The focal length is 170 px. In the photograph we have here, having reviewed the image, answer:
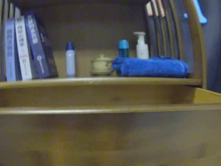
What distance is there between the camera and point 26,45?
0.490 m

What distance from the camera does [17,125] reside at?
120 mm

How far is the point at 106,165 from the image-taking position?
13.0cm

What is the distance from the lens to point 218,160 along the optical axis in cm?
14.8

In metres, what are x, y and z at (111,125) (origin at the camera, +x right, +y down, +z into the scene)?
(0.002, 0.037, 0.128)

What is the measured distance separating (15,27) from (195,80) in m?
0.558

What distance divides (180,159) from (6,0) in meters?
0.710

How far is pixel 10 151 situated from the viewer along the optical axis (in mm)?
120

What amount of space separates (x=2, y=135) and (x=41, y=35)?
0.491 meters

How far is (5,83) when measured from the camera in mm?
317

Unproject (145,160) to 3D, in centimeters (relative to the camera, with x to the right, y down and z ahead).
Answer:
(3.4, 7.6, 13.5)

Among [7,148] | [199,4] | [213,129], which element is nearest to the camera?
[7,148]

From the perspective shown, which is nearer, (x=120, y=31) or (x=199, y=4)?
(x=120, y=31)

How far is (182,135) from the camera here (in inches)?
5.41

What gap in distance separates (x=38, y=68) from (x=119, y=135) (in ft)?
1.473

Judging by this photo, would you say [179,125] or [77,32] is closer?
[179,125]

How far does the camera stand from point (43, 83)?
1.068 feet

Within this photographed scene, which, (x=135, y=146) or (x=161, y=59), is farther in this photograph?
(x=161, y=59)

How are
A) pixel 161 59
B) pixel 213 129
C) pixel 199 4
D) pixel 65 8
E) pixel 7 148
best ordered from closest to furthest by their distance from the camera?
1. pixel 7 148
2. pixel 213 129
3. pixel 161 59
4. pixel 65 8
5. pixel 199 4

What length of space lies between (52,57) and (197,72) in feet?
1.627

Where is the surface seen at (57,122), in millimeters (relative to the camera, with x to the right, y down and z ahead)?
(-40, 35, 123)

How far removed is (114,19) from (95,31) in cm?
10.2

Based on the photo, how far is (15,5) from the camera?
0.551 metres
